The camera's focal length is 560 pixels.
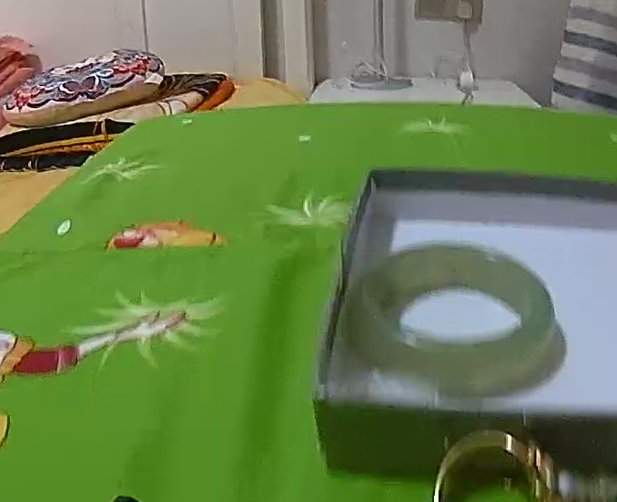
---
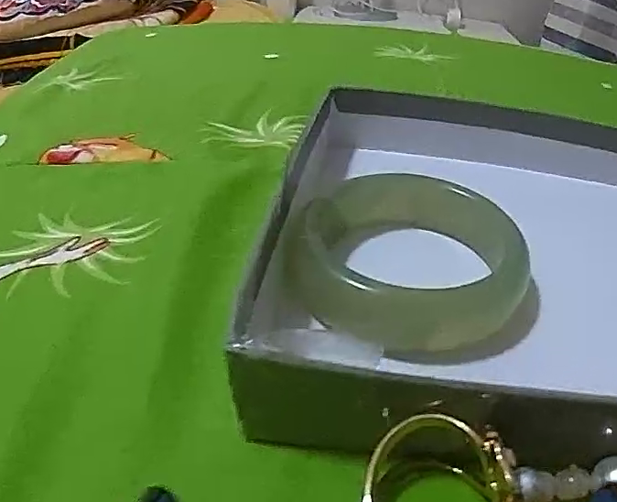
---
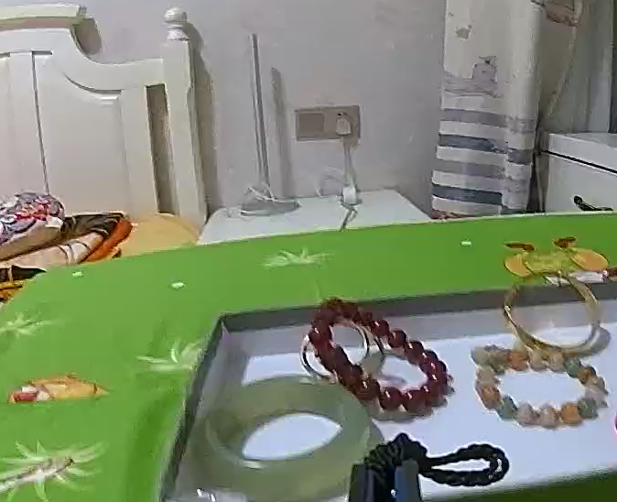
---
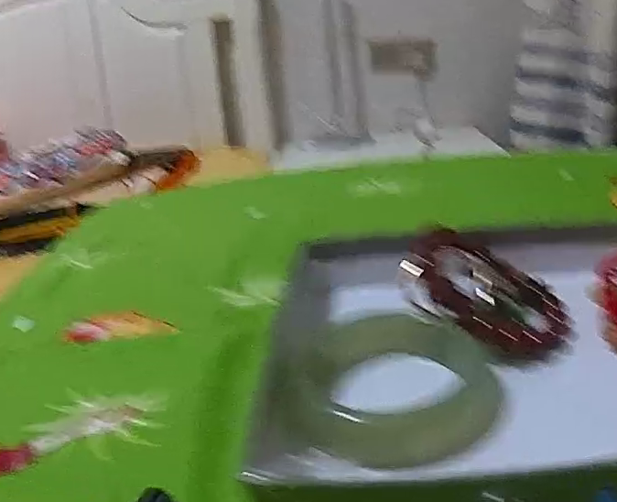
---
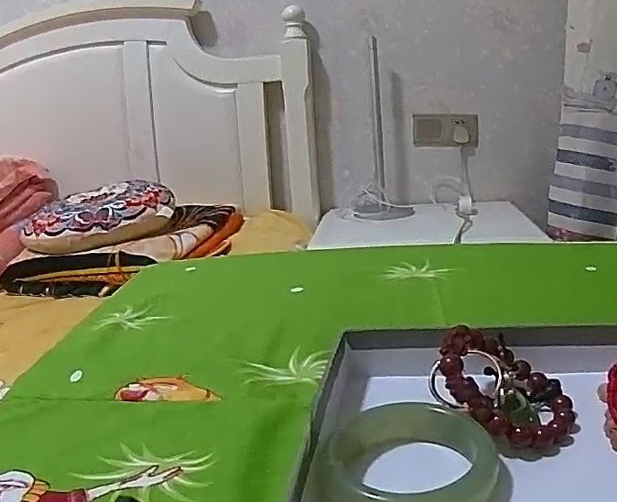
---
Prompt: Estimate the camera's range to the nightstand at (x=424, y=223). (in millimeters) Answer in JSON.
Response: {"value_mm": 1315}

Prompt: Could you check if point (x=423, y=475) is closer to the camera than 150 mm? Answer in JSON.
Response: {"value": false}

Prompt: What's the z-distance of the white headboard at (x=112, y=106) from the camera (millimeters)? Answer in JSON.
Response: {"value_mm": 1532}

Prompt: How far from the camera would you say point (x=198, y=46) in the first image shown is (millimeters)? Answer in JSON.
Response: {"value_mm": 1437}

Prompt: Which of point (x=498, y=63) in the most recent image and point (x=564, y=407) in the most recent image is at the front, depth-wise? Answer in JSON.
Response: {"value": "point (x=564, y=407) in the most recent image"}

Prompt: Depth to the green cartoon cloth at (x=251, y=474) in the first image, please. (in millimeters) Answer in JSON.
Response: {"value_mm": 165}

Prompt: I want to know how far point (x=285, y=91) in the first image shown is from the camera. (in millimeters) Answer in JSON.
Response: {"value_mm": 1369}

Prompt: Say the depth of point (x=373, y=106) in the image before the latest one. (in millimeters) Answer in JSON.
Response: {"value_mm": 1478}

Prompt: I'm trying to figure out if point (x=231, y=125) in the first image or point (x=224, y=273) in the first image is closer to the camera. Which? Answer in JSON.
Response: {"value": "point (x=224, y=273) in the first image"}

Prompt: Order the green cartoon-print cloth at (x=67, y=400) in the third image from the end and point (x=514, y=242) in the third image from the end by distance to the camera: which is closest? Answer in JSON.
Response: {"value": "green cartoon-print cloth at (x=67, y=400) in the third image from the end"}

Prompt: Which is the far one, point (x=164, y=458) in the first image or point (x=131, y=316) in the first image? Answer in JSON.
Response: {"value": "point (x=131, y=316) in the first image"}

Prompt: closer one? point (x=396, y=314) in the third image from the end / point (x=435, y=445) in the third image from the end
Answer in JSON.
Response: {"value": "point (x=435, y=445) in the third image from the end"}

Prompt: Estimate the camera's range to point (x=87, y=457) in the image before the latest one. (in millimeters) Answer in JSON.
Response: {"value_mm": 212}

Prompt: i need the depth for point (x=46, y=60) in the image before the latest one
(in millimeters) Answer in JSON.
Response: {"value_mm": 1411}

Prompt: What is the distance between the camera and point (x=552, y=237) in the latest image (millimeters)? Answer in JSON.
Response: {"value_mm": 1208}

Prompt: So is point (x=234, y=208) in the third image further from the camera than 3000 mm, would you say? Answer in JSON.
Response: {"value": false}

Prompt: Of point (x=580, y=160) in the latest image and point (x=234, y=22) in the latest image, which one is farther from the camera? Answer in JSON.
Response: {"value": "point (x=234, y=22) in the latest image"}

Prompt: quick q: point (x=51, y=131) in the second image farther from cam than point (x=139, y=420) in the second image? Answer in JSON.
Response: {"value": true}

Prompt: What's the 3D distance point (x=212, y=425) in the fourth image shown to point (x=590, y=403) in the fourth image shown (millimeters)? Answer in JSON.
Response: {"value_mm": 152}

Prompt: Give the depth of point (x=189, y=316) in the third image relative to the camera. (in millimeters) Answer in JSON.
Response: {"value_mm": 423}

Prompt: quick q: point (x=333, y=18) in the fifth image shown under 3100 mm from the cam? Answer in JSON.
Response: {"value": true}

